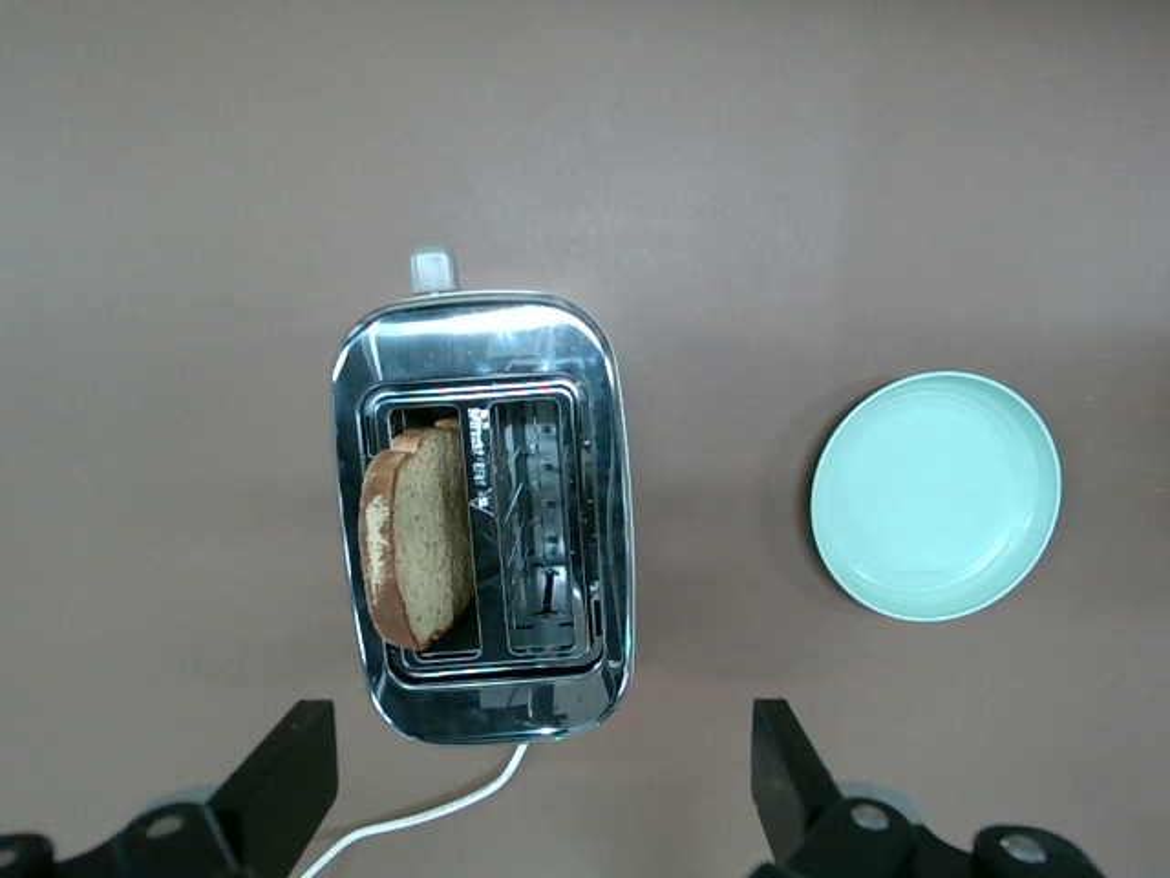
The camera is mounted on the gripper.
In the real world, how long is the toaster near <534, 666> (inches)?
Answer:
9.7
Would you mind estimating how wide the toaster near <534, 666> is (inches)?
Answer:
6.0
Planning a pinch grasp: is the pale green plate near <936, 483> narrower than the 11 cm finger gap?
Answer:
No
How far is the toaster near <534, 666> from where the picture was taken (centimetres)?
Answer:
39.1
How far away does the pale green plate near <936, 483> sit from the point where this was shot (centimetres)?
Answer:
56.3
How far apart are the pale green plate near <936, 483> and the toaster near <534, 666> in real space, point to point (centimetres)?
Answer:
36.4
